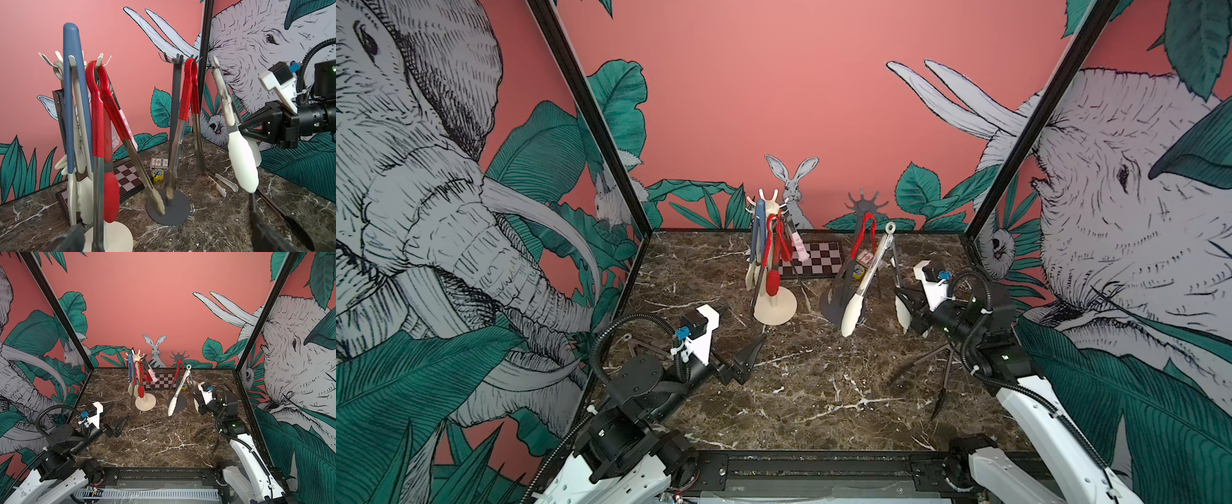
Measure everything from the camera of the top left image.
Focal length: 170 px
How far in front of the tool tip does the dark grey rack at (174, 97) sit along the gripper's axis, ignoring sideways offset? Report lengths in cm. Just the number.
32.7

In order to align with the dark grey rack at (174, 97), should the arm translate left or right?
right

